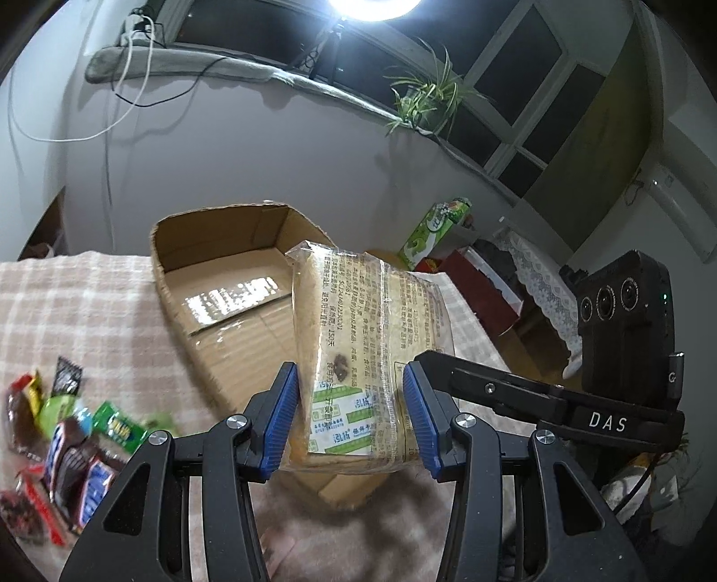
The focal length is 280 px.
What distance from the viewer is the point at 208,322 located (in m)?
0.22

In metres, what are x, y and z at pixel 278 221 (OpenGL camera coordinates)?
(-0.087, 0.088, -0.302)

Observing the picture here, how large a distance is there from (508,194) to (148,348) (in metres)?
1.29

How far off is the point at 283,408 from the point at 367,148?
27.59 inches

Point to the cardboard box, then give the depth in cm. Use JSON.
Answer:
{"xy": [215, 250], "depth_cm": 26.1}

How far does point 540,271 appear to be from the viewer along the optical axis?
40.65 inches

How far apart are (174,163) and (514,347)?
4.383 feet

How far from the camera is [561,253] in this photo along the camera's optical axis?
1653mm

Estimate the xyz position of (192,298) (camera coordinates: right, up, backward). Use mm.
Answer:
(-148, 0, -222)

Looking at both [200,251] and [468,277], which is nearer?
[200,251]

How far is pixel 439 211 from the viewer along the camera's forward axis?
0.87 meters

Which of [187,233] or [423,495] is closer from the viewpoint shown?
[423,495]

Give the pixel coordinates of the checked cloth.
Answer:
(90,304)

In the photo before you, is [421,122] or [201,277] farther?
[421,122]

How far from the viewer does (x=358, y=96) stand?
563 millimetres

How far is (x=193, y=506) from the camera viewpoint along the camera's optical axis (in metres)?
0.12

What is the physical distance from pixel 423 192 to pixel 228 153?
0.60 meters

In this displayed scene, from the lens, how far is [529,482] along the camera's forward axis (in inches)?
2.15

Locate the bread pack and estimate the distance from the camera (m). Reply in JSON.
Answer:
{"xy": [372, 322], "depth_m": 0.139}

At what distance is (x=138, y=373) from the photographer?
15.8cm
